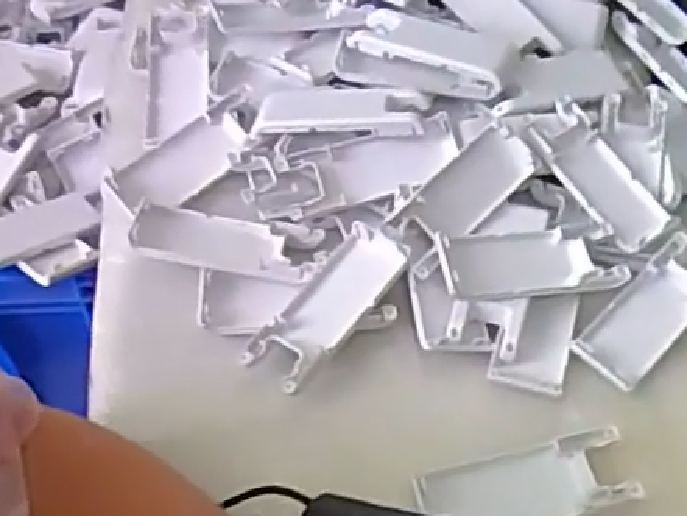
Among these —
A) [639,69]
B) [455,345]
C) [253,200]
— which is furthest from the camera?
[639,69]

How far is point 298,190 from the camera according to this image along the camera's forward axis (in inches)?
20.79

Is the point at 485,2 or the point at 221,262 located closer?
the point at 221,262

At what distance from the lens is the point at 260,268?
0.505 meters

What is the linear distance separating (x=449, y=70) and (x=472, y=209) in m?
0.095

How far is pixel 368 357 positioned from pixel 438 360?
3.7 cm

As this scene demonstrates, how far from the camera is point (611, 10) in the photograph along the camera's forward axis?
0.628 m

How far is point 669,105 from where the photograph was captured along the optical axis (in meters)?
0.562

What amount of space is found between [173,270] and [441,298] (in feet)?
0.482

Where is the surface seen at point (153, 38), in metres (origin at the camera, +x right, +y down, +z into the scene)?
(-0.122, -0.141, 0.587)

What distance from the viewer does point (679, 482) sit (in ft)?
1.415

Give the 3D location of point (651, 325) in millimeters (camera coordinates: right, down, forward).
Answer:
(167, 36, 485)

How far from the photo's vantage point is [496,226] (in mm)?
506

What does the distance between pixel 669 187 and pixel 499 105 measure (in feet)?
0.373

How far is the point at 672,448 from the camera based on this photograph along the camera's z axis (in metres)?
0.440

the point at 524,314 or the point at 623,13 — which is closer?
the point at 524,314

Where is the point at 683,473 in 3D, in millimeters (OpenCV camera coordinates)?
(163, 103, 433)

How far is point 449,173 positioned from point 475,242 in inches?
1.76

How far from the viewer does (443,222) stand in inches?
19.86

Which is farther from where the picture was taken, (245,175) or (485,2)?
(485,2)

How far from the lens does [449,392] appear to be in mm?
465

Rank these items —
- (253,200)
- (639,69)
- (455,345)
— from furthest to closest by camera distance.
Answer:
(639,69), (253,200), (455,345)

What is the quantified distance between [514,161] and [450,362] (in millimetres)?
127
